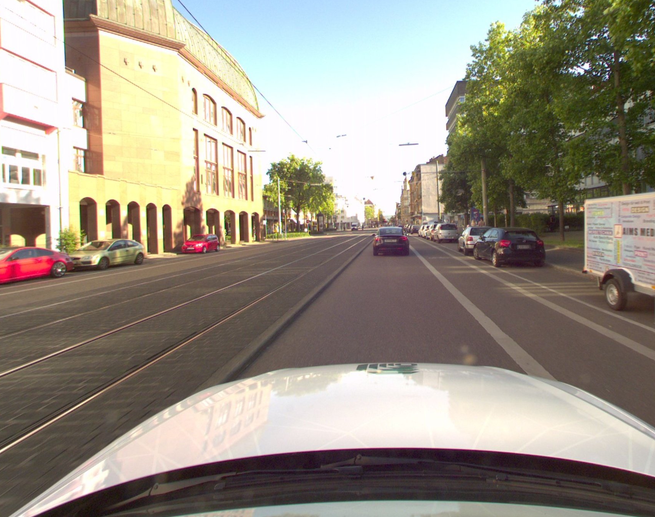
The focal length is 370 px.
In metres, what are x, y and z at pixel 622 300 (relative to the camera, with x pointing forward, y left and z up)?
(5.81, -5.09, -0.75)

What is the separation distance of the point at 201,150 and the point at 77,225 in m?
15.0

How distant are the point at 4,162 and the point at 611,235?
23.0 m

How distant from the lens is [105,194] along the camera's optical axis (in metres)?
23.5

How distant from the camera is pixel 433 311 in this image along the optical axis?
6.61m

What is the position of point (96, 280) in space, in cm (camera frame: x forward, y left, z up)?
(1581, 859, -74)

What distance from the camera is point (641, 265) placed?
5449 mm

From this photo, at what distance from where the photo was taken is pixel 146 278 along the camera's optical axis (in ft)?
49.3

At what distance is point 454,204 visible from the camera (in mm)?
42731

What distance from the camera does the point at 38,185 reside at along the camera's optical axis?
20.0 m

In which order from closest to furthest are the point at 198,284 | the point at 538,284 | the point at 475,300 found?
1. the point at 475,300
2. the point at 538,284
3. the point at 198,284

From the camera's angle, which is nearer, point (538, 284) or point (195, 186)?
point (538, 284)

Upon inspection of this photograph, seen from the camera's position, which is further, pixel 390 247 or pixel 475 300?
pixel 390 247

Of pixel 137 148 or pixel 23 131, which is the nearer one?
pixel 23 131

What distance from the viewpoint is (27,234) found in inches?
950

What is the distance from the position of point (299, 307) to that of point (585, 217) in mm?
6211

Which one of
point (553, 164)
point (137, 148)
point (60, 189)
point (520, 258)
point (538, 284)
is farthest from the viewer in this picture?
point (137, 148)

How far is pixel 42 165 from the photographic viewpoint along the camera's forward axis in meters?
19.9

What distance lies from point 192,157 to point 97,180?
11.2 metres

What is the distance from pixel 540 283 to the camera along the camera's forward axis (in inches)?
359

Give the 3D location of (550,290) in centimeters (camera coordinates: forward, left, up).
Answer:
(808, -522, -76)

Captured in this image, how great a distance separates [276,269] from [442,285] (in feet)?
23.2

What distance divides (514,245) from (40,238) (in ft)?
87.0
